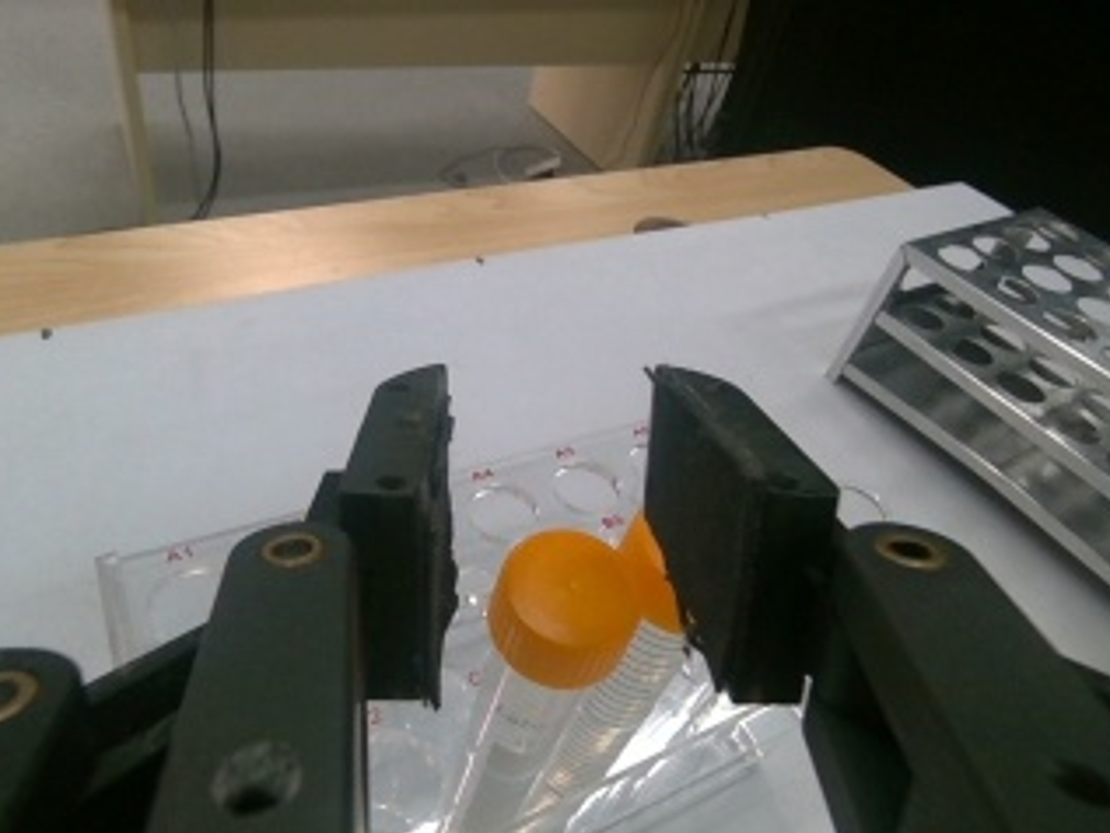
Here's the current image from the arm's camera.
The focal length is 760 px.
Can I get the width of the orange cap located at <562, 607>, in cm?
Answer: 2.0
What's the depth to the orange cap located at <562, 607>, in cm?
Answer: 10.5
